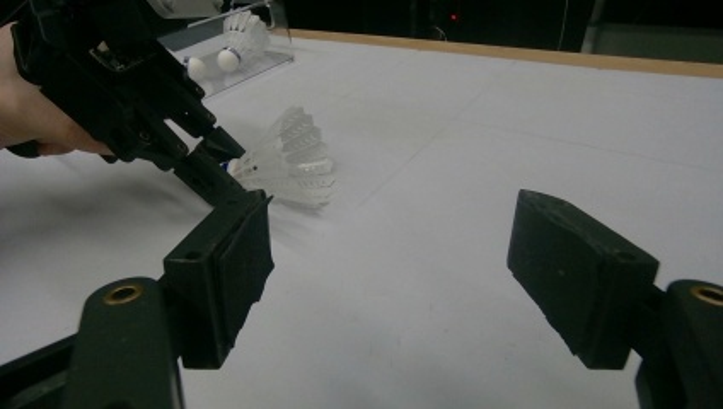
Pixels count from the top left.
Input: How far off is the surface at [36, 346] from whoever took this picture?
Output: 18.1 centimetres.
Input: Looking at this photo, what's the depth of the surface at [94, 167]?
Output: 31.8 centimetres.
Input: From where the camera sits, does the surface at [297, 82] lie nearer than the surface at [154, 140]? (yes/no)
Output: No.
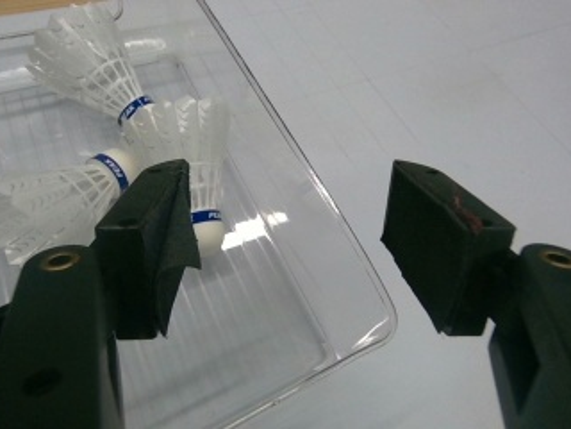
Input: How far off is the surface at [18, 45] from whoever took this picture?
Output: 27.4 centimetres.
Input: Looking at this photo, what's the depth of the surface at [407, 136]?
Output: 29.8 centimetres.
Input: From where the camera sits, does the surface at [445, 404] lie nearer than the surface at [184, 38]? (yes/no)
Output: Yes.
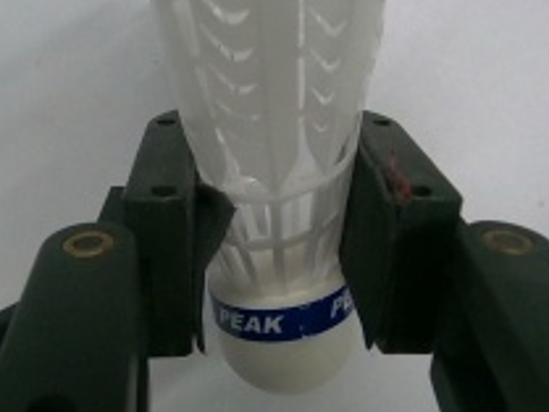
Input: How far off is the surface at [156, 397] from whoever took this picture?
Output: 12.6 centimetres.
Input: Looking at this photo, what's the depth of the surface at [508, 198]?
Output: 14.1 centimetres.
Input: From where the camera sits, does the surface at [148, 38] lie nearer than the surface at [274, 158]? (yes/no)
Output: No.
